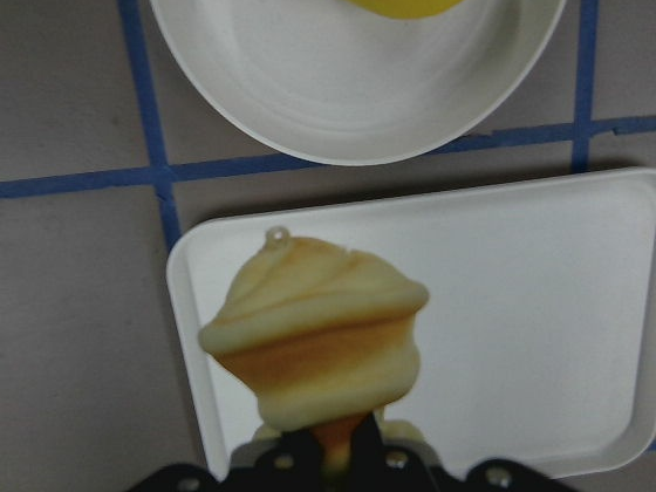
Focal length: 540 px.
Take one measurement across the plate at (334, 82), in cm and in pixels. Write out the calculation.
Physical size ≈ 17.7 cm
Edges: (172, 52), (540, 52)
Size in pixels = 540 - 172 = 368 px
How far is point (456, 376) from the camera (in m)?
0.365
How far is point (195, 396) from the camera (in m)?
0.365
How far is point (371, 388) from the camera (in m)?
0.118
